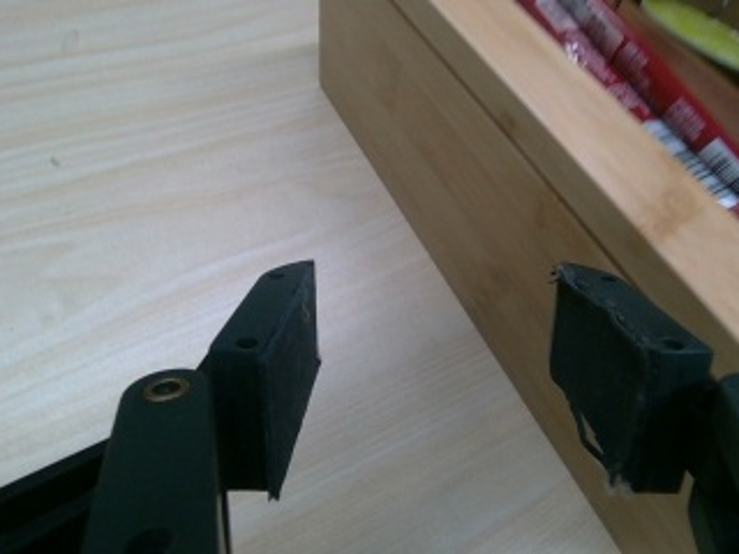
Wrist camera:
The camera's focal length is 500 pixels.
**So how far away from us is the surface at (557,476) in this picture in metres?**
0.16 metres

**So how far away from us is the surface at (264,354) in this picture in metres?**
0.07 metres

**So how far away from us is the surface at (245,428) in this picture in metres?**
0.07 metres

